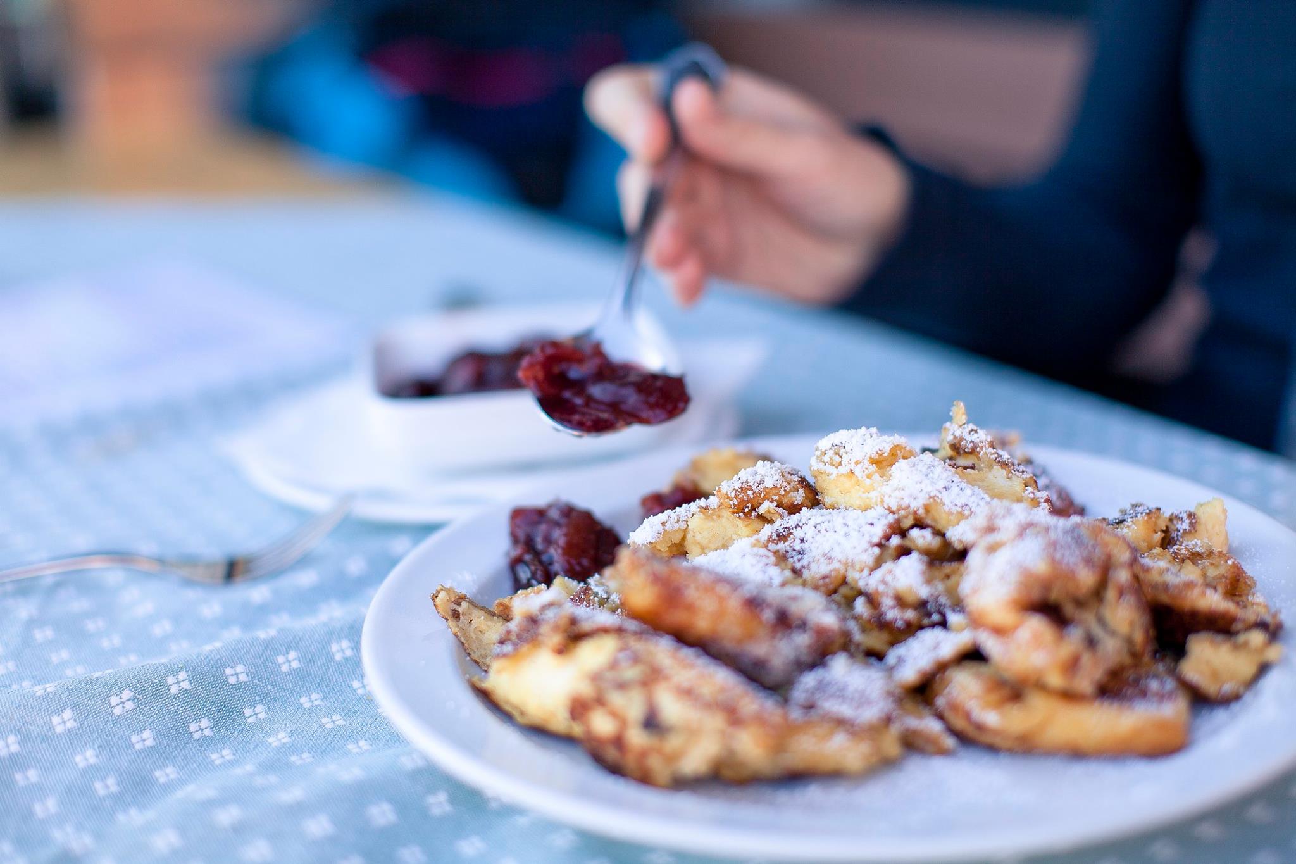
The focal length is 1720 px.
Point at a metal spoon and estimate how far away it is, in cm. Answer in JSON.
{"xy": [626, 295], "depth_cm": 52.6}
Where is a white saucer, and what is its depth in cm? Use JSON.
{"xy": [407, 495], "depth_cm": 47.5}
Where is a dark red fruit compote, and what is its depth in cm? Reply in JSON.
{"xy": [599, 387], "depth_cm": 48.1}
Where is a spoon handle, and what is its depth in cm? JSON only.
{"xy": [669, 166], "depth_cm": 56.7}
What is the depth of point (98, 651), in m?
0.419
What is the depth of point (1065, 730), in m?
0.337
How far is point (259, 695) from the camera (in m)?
0.396
